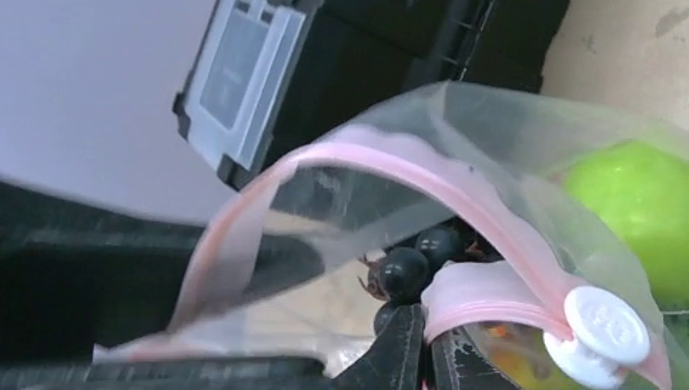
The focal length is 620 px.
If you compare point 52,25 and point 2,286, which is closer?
point 2,286

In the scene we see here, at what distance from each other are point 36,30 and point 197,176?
0.231 metres

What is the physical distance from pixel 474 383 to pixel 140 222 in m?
0.094

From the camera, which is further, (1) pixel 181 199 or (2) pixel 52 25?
(1) pixel 181 199

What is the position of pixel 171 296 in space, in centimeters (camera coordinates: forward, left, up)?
(16.3, 4.2, -2.5)

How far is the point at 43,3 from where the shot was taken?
70.0cm

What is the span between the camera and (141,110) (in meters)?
0.759

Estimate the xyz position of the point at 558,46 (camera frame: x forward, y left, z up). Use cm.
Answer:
(46.8, -16.9, 11.8)

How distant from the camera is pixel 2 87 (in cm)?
68.0

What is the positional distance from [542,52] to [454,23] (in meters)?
0.112

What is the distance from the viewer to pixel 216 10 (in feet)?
1.622

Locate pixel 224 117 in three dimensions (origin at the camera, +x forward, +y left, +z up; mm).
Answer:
(439, 80, 53)

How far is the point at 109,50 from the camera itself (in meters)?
0.739

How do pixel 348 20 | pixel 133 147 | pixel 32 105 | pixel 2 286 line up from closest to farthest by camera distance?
pixel 2 286, pixel 348 20, pixel 32 105, pixel 133 147

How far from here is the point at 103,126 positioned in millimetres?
735

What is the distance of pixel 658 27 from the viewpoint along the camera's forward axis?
0.399 meters

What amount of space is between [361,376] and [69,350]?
0.116 metres

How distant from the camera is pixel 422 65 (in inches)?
15.82

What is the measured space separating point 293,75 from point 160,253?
24.1 cm

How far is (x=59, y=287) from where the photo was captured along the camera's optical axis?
6.20 inches

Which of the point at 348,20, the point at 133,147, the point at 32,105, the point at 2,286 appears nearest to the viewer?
the point at 2,286

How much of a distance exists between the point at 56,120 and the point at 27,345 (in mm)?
589

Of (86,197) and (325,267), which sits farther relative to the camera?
(86,197)
